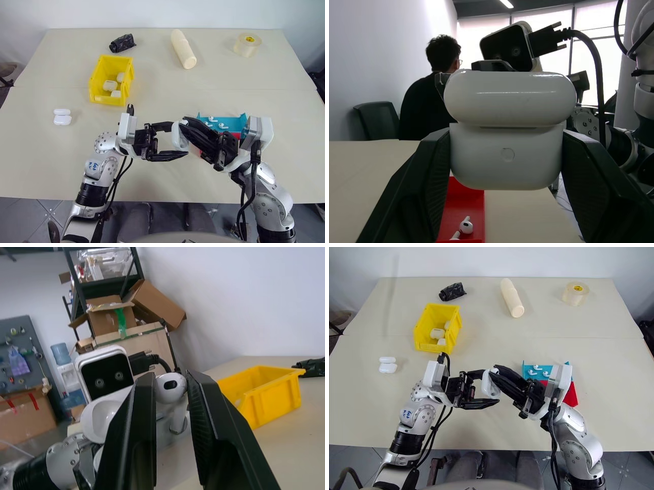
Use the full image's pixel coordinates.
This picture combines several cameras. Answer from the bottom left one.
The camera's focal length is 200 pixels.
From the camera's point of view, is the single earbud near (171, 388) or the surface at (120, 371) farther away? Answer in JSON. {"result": "surface at (120, 371)"}
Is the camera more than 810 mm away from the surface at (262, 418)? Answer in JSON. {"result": false}
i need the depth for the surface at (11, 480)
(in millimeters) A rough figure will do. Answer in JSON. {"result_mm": 212}
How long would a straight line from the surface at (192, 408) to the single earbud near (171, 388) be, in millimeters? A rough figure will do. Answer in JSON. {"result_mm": 18}
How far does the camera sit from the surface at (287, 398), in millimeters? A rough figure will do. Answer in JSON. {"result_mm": 383}
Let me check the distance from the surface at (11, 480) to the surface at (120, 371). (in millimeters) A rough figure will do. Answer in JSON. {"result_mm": 177}
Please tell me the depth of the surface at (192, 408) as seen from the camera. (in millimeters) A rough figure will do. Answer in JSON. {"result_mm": 82}
